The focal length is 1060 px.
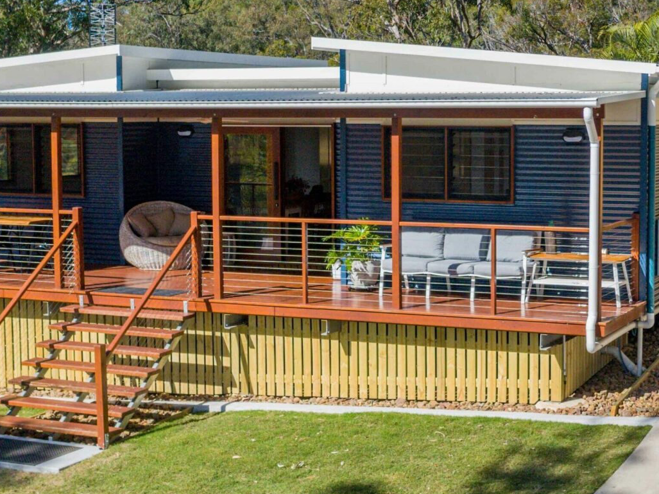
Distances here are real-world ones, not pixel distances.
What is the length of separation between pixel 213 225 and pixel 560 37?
30.7m

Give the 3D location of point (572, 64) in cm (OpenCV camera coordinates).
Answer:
(286, -215, 1220)

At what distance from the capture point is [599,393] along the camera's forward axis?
10962 mm

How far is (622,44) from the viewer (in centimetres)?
2969

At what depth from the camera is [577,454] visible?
9.30 m

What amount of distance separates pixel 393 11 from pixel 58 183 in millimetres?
24639

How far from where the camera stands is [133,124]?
15366 millimetres

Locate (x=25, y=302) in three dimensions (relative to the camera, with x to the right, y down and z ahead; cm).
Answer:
(-366, 67, 1377)

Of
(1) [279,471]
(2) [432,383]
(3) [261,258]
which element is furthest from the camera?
(3) [261,258]

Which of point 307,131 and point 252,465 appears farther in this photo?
point 307,131

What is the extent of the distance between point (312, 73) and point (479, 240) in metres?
4.65

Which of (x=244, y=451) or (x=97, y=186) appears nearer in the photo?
(x=244, y=451)

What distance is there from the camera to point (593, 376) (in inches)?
453

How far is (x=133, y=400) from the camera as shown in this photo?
11577 mm

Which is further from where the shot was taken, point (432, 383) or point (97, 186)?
point (97, 186)

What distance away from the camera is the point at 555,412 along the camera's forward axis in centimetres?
1056

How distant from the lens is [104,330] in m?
12.6

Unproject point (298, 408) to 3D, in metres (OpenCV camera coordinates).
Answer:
(-0.30, 1.75, 11.74)

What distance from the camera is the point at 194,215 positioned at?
41.5 ft

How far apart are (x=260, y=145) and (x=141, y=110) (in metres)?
2.72

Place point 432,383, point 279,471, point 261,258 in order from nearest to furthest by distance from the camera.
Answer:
1. point 279,471
2. point 432,383
3. point 261,258

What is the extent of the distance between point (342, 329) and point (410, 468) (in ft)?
9.23

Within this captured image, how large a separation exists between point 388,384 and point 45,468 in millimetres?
3528
